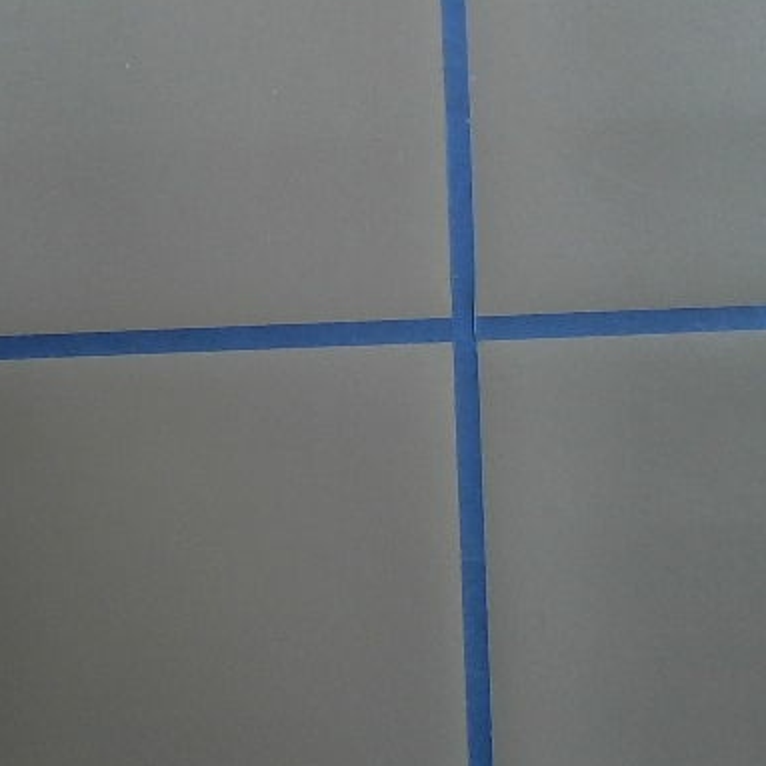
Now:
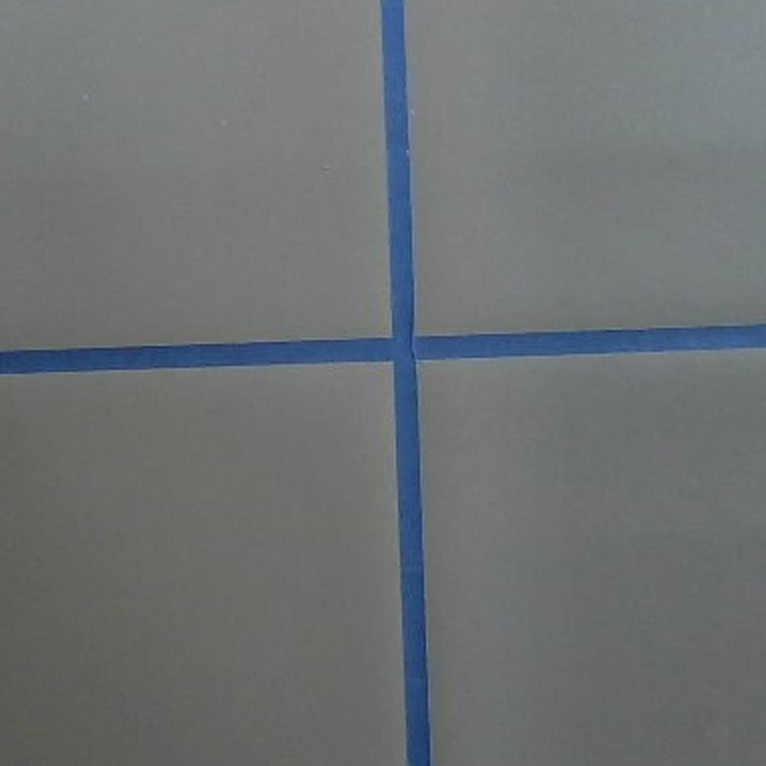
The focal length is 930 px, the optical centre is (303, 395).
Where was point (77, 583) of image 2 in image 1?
[124, 574]
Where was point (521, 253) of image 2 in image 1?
[587, 227]
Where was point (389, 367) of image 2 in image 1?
[448, 348]
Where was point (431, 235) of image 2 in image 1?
[492, 208]
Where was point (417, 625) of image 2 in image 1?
[477, 616]
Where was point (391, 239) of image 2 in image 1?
[450, 213]
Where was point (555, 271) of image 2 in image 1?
[623, 245]
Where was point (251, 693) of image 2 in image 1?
[305, 687]
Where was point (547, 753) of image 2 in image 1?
[613, 748]
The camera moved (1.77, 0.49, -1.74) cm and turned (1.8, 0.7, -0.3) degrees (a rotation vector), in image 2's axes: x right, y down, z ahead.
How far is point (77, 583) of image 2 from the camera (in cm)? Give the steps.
In image 1: (124, 574)
Lens distortion: small
Corrected for the turn = (124, 574) rotated by (-1.8, -0.7, 0.3) degrees = (110, 604)
Shift in x = 110 - 77 = 33 px
Pixels from centre = 110 - 303 = -193 px
Depth = (focal length * move right - pixels from centre * move ahead) / shift = (930 * 1.77 - (-193) * (-1.74)) / 33 = (1646.1 - 335.82) / 33 = 1310.28 / 33 = 39.7 cm
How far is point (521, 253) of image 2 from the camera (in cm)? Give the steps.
In image 1: (587, 227)
Lens distortion: small
Corrected for the turn = (587, 227) rotated by (-1.8, -0.7, 0.3) degrees = (574, 259)
Shift in x = 574 - 521 = 53 px
Pixels from centre = 574 - 303 = 271 px
Depth = (focal length * move right - pixels from centre * move ahead) / shift = (930 * 1.77 - 271 * (-1.74)) / 53 = (1646.1 - (-471.54)) / 53 = 2117.64 / 53 = 40.0 cm
